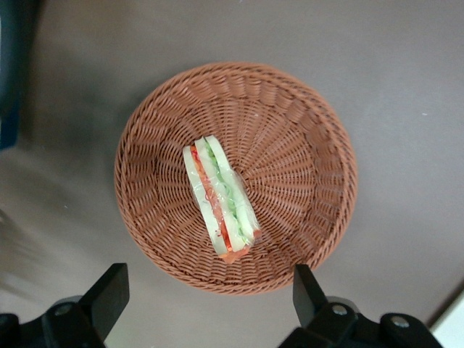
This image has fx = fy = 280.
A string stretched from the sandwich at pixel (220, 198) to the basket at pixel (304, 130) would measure 0.138 metres.
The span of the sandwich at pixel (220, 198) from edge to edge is 0.054 metres.
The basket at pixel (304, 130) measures 0.290 metres across.
